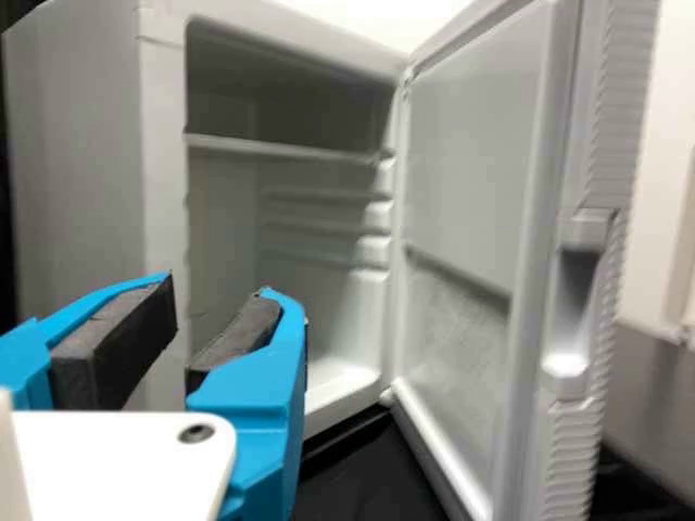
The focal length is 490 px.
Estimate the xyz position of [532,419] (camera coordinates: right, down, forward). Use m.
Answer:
(0.110, 0.095, 0.286)

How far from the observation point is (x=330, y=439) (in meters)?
0.544

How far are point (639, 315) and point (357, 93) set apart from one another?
0.599 meters

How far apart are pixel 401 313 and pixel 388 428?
0.138 meters

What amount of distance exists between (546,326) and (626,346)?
385 millimetres

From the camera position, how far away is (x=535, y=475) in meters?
0.282

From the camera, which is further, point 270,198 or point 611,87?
point 270,198

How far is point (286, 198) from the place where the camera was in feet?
2.328

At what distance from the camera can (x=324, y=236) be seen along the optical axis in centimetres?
66.6

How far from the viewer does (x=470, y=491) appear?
38.5 cm

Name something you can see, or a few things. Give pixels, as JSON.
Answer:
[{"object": "door", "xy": [466, 162]}]

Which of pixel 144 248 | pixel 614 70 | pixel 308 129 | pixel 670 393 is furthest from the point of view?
pixel 308 129

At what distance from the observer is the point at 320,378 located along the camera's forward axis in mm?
609

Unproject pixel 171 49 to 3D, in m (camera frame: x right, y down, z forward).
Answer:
(-0.121, -0.145, 0.343)

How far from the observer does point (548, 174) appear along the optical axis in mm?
250

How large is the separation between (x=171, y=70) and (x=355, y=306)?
381 mm

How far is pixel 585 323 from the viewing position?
0.850 feet

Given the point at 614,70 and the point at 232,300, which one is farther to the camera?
the point at 232,300
